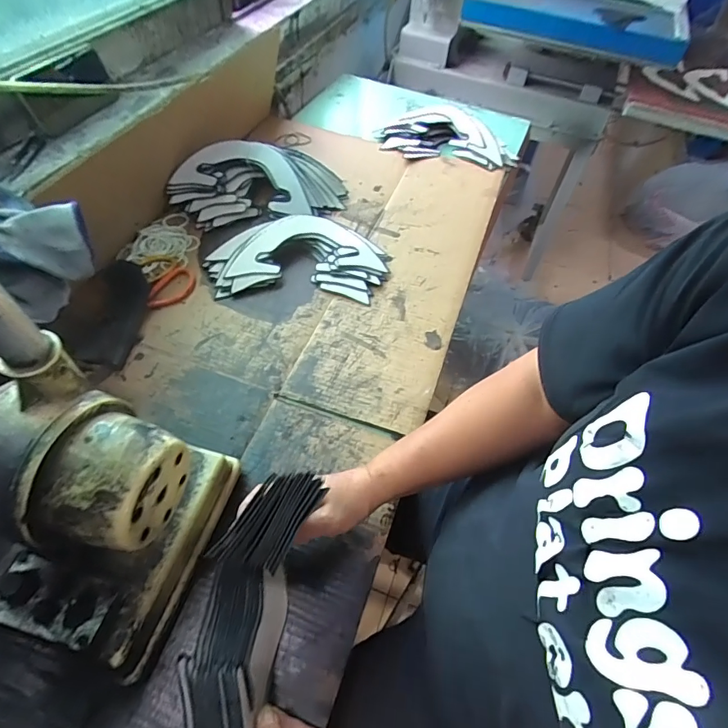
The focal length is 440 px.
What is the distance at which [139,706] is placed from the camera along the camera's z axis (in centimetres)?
39.4

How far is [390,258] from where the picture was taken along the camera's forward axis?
75.3 centimetres

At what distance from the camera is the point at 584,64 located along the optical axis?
1.362 metres

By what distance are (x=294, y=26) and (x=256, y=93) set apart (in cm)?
31.1

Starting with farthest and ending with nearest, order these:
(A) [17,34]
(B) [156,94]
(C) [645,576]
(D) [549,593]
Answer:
(B) [156,94] > (A) [17,34] > (D) [549,593] > (C) [645,576]

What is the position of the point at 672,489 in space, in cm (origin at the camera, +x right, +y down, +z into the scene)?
(15.7, 6.4, 22.4)

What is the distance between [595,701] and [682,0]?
4.936 ft

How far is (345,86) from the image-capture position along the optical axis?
114.3cm

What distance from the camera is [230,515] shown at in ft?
1.628

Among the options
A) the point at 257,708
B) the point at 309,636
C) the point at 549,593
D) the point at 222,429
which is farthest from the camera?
the point at 222,429

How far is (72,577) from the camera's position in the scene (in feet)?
1.275

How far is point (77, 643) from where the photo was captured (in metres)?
0.360

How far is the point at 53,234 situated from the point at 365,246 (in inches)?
17.10

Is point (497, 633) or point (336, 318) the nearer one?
point (497, 633)

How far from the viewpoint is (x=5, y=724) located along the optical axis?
379 mm

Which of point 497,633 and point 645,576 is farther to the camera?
point 497,633

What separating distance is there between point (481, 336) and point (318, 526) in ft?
3.692

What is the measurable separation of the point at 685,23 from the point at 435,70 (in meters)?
0.645

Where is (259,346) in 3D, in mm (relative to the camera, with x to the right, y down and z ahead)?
(-152, -25, 637)

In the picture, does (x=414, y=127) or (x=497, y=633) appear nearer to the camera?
(x=497, y=633)

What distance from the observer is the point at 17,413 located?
12.89 inches

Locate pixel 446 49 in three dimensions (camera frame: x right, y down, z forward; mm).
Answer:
(239, -910, 1272)

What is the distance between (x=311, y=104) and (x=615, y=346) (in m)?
1.149
